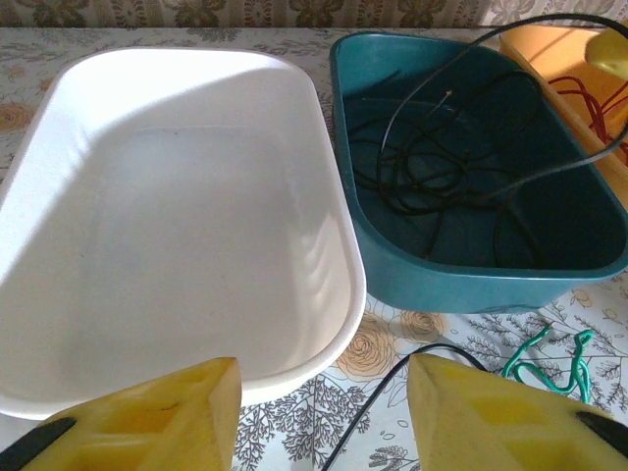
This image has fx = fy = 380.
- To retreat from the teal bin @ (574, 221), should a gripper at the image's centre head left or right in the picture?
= left
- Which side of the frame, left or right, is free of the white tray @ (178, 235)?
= right
